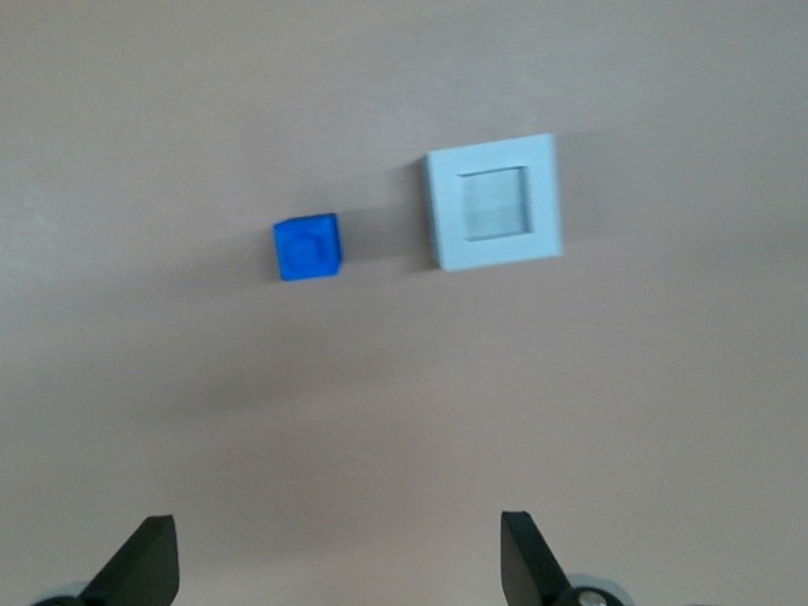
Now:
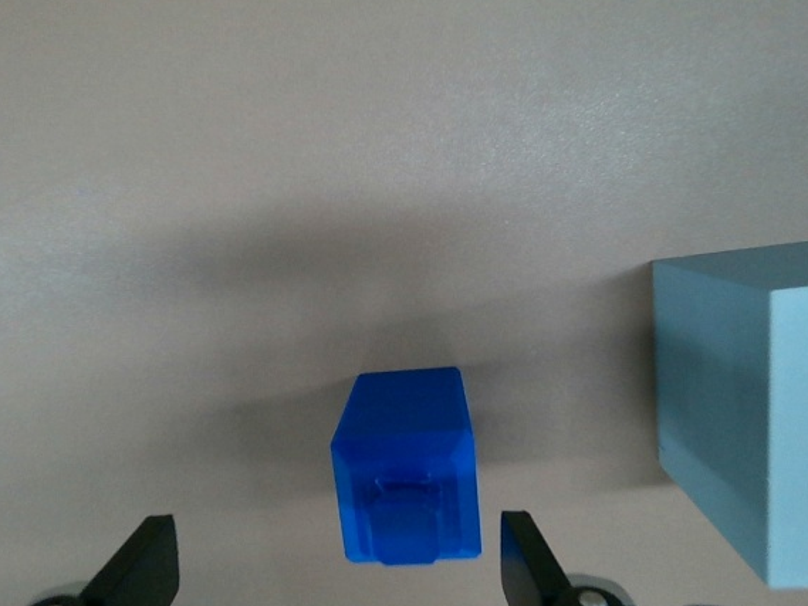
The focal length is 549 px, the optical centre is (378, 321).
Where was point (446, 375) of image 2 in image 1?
[328, 213]
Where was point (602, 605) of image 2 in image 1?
on the gripper
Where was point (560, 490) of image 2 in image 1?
[387, 274]
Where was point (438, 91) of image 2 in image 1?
[319, 78]
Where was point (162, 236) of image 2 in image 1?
[187, 149]
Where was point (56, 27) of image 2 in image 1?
[132, 44]
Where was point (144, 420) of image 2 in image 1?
[177, 247]
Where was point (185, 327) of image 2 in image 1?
[199, 196]
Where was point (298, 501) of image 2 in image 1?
[259, 287]
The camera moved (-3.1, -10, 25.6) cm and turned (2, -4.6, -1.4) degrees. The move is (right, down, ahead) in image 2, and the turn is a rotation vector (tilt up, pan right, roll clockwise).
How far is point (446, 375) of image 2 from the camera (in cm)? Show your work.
In image 1: (328, 213)
Lens distortion: small
With the camera's turn undone = (328, 213) rotated by (-2, 4.6, 1.4) degrees = (375, 233)
Shift in y = 233 - 375 = -142 px
Pixels from centre = 233 - 321 = -88 px
Depth = (focal length * move down - pixels from centre * move ahead) / shift = (549 * (-10) - (-88) * 25.6) / (-142) = (-5490 - (-2252.8)) / (-142) = -3237.2 / (-142) = 22.8 cm
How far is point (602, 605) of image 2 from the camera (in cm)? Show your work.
In image 1: it moves with the camera, so can't triangulate
Depth by eye ≈ 9.2 cm
